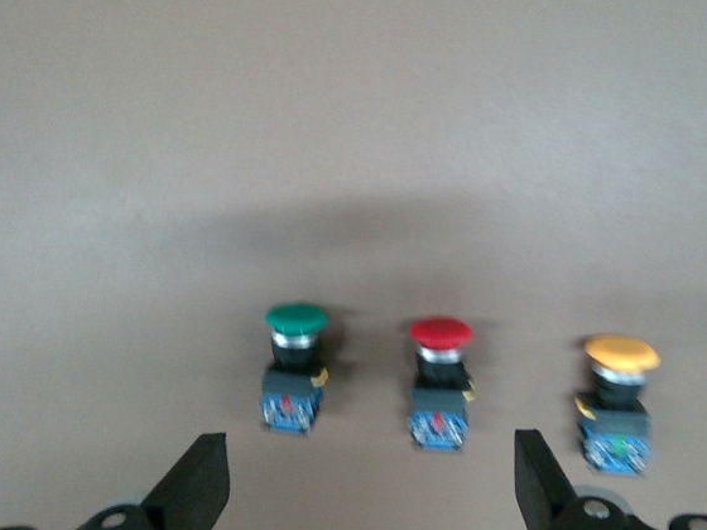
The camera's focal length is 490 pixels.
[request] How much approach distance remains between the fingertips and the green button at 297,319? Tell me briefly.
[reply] 5.7 in along the approach axis.
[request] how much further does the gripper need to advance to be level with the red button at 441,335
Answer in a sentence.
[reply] The red button at 441,335 is 5.2 in ahead.
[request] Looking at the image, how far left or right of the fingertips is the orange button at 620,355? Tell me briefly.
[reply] Around 5.5 in right.
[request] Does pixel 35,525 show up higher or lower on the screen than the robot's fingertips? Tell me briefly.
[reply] Pixel 35,525 is lower in the camera image.
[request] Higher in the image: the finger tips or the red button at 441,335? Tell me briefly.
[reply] The red button at 441,335 is higher in the image.
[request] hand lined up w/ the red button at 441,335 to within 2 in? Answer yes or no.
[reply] Yes
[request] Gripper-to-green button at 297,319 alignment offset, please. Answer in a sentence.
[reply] That's 2.1 in left and 0.3 in up.
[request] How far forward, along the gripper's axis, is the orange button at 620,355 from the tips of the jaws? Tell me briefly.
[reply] Still 4.8 in.
